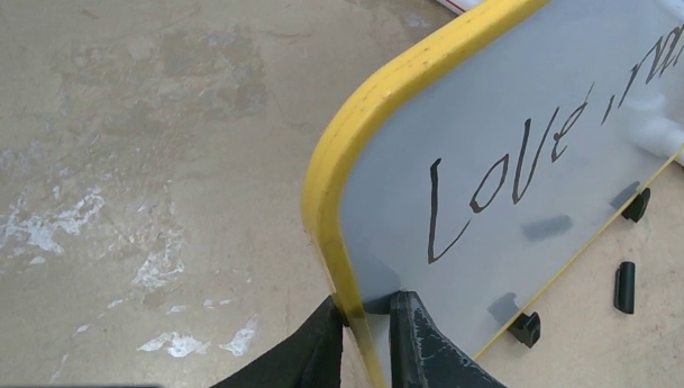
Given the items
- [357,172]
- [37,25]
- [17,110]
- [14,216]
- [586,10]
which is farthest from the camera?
[37,25]

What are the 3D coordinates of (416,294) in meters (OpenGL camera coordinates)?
(0.022, -0.029, -0.140)

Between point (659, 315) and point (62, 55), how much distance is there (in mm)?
501

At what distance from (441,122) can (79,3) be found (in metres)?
0.386

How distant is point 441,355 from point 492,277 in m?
0.122

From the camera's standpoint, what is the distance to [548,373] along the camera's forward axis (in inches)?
13.30

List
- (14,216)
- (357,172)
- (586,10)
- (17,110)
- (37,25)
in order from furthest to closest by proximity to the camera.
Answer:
(37,25)
(17,110)
(14,216)
(586,10)
(357,172)

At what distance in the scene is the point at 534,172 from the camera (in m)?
0.155

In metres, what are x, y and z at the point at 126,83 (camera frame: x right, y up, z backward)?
(-0.155, 0.079, -0.375)

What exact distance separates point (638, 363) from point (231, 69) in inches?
15.47

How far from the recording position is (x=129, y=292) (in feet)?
1.073

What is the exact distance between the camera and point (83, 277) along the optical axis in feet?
1.074

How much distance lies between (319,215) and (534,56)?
0.061 meters

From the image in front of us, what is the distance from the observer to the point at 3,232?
331 millimetres

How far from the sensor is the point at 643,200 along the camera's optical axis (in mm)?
369

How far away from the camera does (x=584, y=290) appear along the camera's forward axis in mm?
362

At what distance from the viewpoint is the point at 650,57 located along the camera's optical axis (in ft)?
0.539

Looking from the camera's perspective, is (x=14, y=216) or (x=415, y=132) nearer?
(x=415, y=132)

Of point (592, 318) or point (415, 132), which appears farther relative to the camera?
point (592, 318)

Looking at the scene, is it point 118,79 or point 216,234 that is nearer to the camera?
point 216,234

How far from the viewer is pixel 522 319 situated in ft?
1.072

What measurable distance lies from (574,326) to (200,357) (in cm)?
27.3

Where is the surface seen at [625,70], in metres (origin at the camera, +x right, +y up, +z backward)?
(0.095, 0.042, -0.154)
